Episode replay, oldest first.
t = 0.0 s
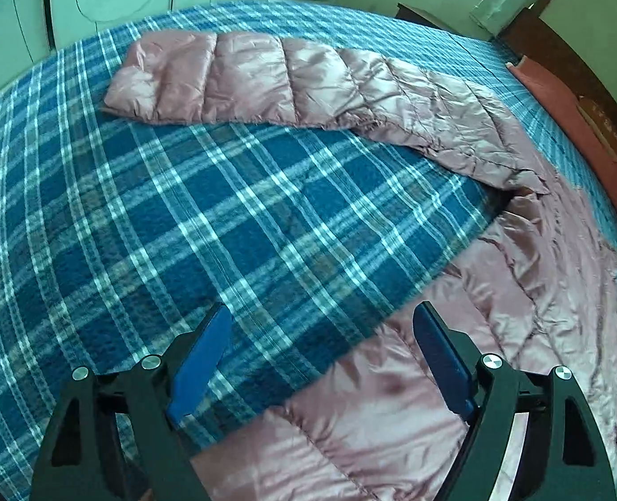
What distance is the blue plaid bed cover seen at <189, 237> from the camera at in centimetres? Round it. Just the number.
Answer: 16
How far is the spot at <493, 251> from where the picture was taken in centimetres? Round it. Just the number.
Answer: 18
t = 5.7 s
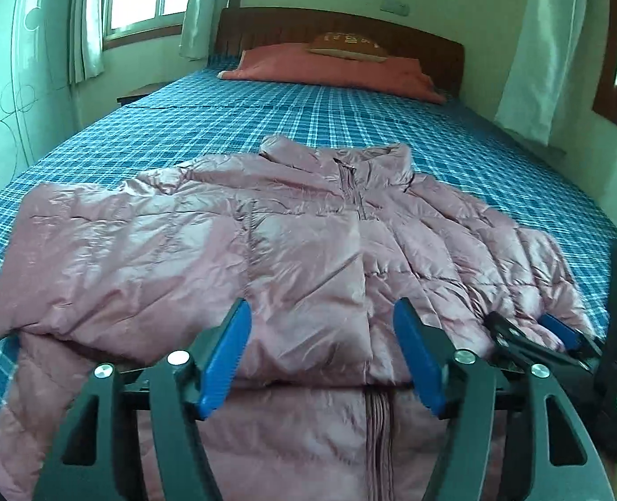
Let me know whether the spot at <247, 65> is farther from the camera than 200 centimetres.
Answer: no
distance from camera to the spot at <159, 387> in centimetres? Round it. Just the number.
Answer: 6
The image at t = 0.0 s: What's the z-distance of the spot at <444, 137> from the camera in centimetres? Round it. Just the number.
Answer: 24
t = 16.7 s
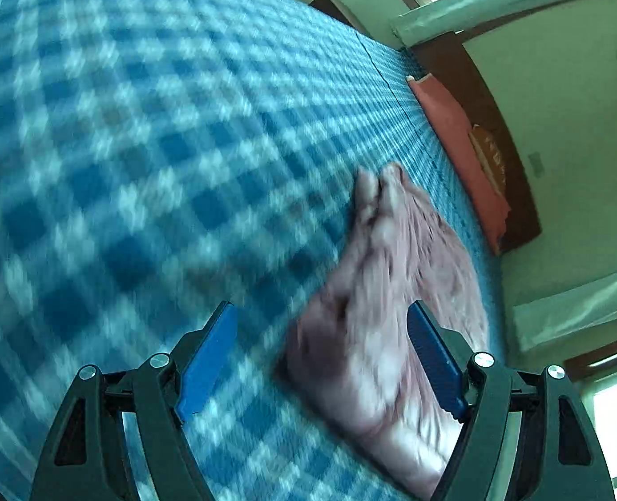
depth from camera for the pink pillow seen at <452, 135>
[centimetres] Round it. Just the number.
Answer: 108
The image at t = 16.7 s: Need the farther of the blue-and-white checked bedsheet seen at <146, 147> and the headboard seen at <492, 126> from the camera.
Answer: headboard
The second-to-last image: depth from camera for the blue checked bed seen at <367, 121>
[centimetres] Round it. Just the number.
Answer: 64
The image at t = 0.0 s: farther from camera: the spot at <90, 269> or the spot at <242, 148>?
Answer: spot at <242, 148>
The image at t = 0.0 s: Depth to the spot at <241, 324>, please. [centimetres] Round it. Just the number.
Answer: 15
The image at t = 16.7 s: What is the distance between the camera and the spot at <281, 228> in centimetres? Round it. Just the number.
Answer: 19
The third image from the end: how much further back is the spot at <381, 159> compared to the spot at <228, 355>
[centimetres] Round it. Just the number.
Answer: 9
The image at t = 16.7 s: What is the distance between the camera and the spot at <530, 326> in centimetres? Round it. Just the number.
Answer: 76
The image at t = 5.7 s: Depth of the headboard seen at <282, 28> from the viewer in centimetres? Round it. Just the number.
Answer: 118
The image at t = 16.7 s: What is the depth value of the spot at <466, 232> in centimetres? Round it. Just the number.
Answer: 77
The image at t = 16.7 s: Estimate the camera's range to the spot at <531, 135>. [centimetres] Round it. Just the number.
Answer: 120
